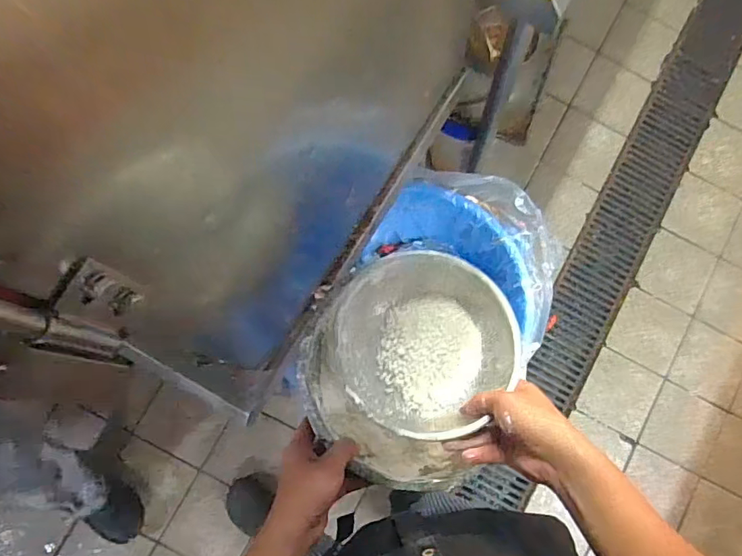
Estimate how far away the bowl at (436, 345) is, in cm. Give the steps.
Edge pixels: (323, 346), (521, 345)
Real size ≈ 20.9 cm
Size in the image = √((521 - 323)² + (346 - 345)²) = 198 px
Focal length ≈ 510 px
Distance = focal length × real size / size in the image = 510 × 20.9 / 198 = 53.8 cm
